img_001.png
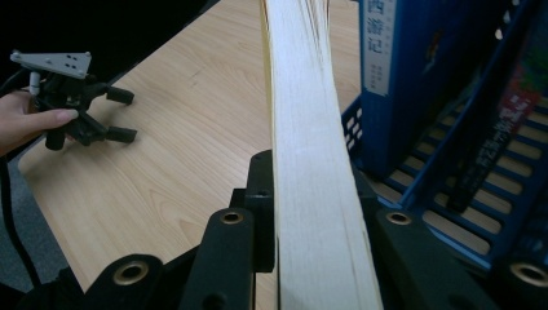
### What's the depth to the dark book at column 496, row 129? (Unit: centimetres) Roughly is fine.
17 centimetres

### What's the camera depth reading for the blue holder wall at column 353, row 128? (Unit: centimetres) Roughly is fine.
29 centimetres

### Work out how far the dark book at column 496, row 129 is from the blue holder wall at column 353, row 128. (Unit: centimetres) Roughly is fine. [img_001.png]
13 centimetres

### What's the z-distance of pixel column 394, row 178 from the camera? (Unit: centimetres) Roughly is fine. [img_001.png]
30 centimetres

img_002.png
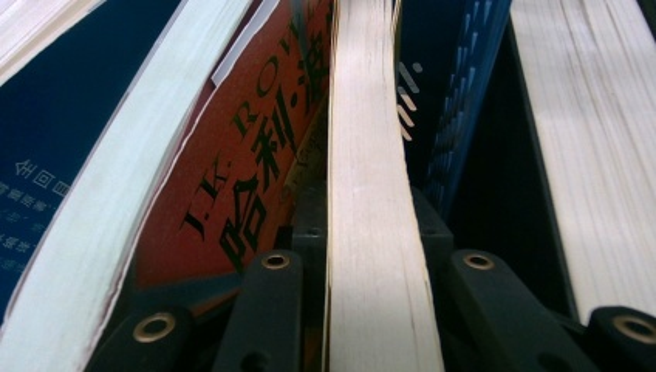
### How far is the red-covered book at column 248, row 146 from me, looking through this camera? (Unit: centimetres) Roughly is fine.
9 centimetres

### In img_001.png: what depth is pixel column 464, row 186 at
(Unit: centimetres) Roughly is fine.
23 centimetres

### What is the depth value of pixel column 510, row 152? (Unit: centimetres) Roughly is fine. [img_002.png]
11 centimetres

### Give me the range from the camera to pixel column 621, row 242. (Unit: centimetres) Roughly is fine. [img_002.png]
8 centimetres

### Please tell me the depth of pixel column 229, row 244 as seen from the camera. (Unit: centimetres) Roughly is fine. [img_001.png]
6 centimetres

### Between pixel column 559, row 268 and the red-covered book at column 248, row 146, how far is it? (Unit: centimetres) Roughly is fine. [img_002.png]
8 centimetres

